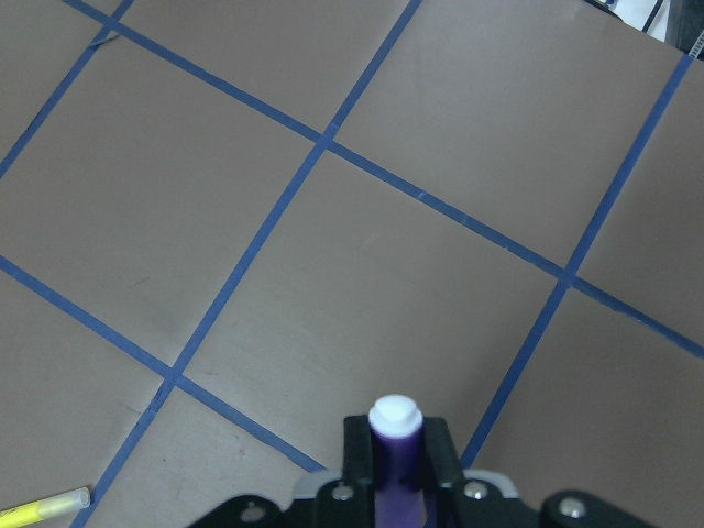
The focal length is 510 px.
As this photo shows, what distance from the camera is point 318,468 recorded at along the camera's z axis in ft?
1.34

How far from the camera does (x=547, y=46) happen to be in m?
0.47

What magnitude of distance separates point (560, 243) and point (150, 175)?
36.6cm

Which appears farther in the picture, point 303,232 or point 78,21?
point 78,21

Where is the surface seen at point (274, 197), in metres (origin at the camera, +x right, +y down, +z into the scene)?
(-0.071, -0.061, 0.452)

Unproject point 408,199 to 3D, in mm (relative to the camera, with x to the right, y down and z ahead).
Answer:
(47, -58, 447)

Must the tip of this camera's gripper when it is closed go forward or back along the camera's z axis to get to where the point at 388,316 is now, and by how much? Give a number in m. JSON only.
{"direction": "forward", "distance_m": 0.269}

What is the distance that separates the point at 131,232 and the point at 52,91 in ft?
0.53

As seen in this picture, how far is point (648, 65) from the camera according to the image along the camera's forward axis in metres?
0.46

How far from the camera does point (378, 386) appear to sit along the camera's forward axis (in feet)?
1.38

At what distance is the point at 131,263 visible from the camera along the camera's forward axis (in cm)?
44.5

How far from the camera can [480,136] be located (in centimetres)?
45.5

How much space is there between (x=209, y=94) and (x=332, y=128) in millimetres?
120

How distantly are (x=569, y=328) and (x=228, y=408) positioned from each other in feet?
0.95

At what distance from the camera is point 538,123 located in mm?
455

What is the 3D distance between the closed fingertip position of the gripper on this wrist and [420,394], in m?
0.26

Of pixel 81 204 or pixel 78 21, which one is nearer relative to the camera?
pixel 81 204

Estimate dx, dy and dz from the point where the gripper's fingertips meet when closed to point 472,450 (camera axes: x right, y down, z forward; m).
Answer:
(0.081, 0.090, 0.247)

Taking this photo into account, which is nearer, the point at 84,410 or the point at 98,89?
the point at 84,410

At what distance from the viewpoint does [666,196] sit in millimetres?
439

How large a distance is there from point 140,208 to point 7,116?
16.2 cm

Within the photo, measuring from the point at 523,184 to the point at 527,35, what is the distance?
5.68 inches

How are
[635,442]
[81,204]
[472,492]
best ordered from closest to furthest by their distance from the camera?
1. [472,492]
2. [635,442]
3. [81,204]

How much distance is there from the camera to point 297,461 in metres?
0.41

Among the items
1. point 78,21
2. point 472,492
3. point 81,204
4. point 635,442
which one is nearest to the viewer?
point 472,492

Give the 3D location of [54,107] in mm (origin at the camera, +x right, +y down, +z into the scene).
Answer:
(-281, -148, 475)

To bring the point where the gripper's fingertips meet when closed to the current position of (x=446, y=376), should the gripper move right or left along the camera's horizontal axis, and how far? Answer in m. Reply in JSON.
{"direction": "right", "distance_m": 0.062}
